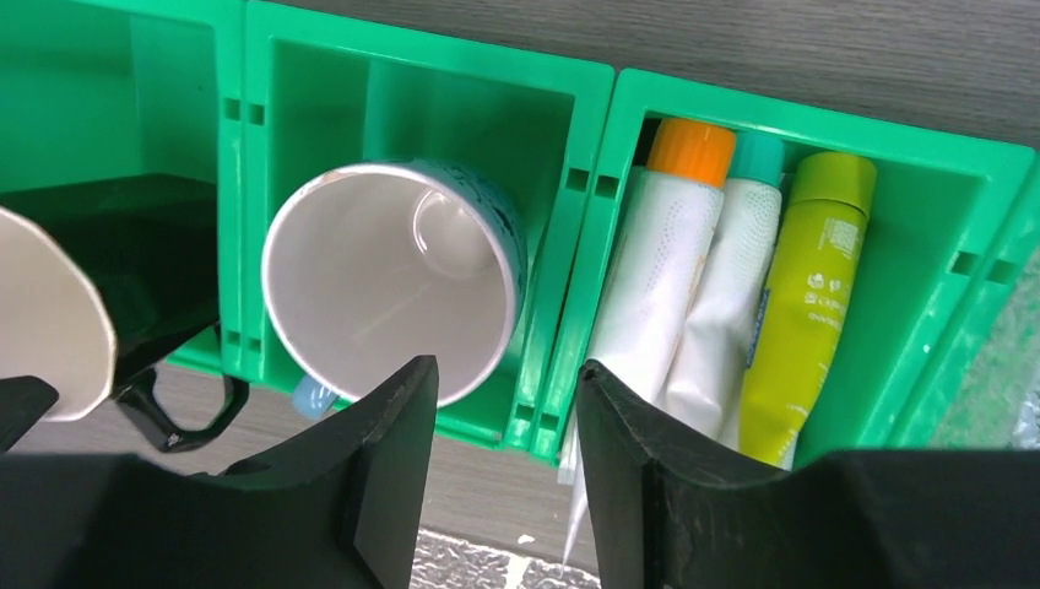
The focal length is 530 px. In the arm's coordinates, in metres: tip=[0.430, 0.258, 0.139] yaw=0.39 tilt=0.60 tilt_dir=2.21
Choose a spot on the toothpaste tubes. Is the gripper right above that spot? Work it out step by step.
Toothpaste tubes: pixel (725, 308)
Where the gripper would land: (510, 348)
Offset right in the image ≈ 0.074 m
Offset up in the image ≈ 0.000 m
Image right, in the arm's axes = (cos(yaw), sin(yaw)) = (cos(0.39), sin(0.39)) = (0.925, 0.380)
Image up, in the arm's axes = (-sin(yaw), cos(yaw)) = (-0.380, 0.925)
Move = offset right × image right + offset up × image up = 0.074 × (0.925, 0.380) + 0.000 × (-0.380, 0.925) = (0.068, 0.028) m
Target = tip + move = (0.430, 0.258) + (0.068, 0.028) = (0.498, 0.286) m
Length of the move = √(0.068² + 0.028²) = 0.074 m
Lined up (within 0.02 m)? 0.074 ≥ 0.02, so no
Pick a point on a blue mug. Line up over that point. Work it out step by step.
Blue mug: pixel (385, 288)
Where the gripper would land: (510, 348)
Offset right in the image ≈ -0.060 m
Offset up in the image ≈ 0.003 m
Image right, in the arm's axes = (cos(yaw), sin(yaw)) = (cos(0.39), sin(0.39)) = (0.925, 0.380)
Image up, in the arm's axes = (-sin(yaw), cos(yaw)) = (-0.380, 0.925)
Move = offset right × image right + offset up × image up = -0.060 × (0.925, 0.380) + 0.003 × (-0.380, 0.925) = (-0.057, -0.020) m
Target = tip + move = (0.430, 0.258) + (-0.057, -0.020) = (0.373, 0.238) m
Length of the move = √((-0.057)² + (-0.020)²) = 0.060 m
Already lined up (within 0.02 m)? 0.060 ≥ 0.02, so no
